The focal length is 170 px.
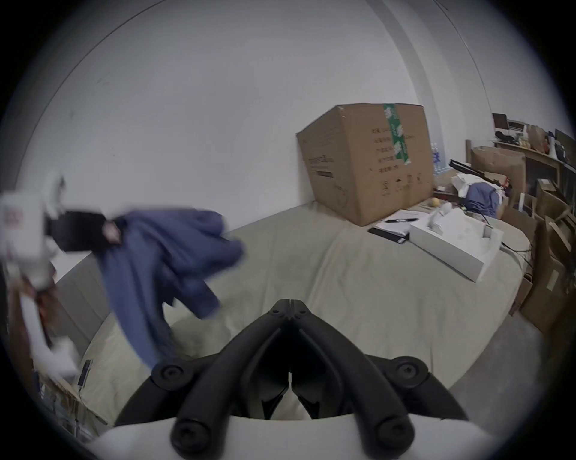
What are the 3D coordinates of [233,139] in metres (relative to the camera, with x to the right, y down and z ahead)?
(-0.357, -0.596, 0.985)

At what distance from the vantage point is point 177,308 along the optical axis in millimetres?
508

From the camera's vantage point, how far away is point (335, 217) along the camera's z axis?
2.742 feet

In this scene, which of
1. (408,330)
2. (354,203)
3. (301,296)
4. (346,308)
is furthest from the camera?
(354,203)

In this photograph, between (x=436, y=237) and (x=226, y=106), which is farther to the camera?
(x=226, y=106)

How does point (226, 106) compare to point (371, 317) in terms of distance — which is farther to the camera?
point (226, 106)

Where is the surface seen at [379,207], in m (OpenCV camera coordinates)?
(0.391, -0.100, 0.660)

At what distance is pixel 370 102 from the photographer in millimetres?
1029

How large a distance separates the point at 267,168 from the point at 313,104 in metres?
0.582

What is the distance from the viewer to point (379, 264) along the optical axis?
443mm

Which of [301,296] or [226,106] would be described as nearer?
[301,296]

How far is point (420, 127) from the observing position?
554 millimetres

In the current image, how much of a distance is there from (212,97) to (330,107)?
83.3cm

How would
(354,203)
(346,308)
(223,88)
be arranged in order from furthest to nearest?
(223,88) → (354,203) → (346,308)

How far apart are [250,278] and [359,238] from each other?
0.422 m

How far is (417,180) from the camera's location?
64.9cm

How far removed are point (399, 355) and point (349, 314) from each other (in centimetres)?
14.8

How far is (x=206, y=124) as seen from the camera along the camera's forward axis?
2.975 feet

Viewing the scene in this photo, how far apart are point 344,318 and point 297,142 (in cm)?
109.7

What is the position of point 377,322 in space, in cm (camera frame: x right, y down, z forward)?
(18.7, 19.1, 29.1)

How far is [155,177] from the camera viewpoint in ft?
3.067

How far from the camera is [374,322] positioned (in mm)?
294

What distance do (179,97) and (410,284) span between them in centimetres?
155.3
